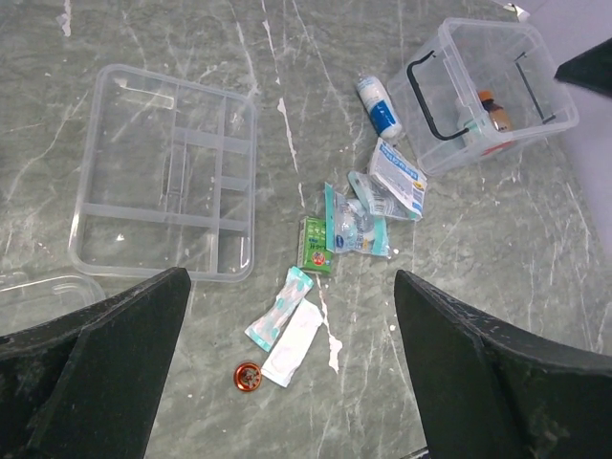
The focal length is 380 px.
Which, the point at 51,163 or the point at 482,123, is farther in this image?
the point at 482,123

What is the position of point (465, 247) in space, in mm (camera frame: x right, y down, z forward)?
(227, 21, 528)

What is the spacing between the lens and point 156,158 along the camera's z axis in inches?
14.76

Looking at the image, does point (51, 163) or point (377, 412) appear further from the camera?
point (377, 412)

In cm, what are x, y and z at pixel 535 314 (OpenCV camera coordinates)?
(34.4, 12.2, 55.3)

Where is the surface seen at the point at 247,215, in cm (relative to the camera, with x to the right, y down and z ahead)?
(-6.2, -1.7, 40.0)

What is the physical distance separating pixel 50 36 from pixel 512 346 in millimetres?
463

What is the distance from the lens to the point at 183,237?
1.197 feet

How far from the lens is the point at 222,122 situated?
0.417 m

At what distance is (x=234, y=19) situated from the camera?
1.529 feet

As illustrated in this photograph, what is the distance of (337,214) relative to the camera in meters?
0.436

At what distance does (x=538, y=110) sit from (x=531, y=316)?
30.7cm

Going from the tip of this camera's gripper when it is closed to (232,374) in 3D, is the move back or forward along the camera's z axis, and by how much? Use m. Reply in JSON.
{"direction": "forward", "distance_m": 0.201}

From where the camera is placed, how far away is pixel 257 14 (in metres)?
0.484

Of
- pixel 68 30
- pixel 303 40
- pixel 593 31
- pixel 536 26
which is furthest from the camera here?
pixel 536 26

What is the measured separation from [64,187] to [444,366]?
1.160ft

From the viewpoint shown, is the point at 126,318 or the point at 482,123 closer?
the point at 126,318

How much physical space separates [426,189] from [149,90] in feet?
1.216

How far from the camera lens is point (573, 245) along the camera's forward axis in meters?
0.643

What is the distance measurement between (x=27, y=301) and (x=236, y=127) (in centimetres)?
26.0

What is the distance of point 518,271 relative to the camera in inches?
22.15

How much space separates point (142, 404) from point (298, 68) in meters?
0.464

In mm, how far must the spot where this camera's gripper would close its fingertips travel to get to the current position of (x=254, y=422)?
258

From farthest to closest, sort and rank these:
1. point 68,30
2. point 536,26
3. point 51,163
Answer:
point 536,26, point 68,30, point 51,163

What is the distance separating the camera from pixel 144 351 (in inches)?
4.30

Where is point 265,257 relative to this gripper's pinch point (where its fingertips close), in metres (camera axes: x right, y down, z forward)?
(-0.043, 0.008, 0.247)

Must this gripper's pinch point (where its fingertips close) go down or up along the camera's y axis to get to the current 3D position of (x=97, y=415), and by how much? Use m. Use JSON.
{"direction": "down", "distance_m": 0.023}
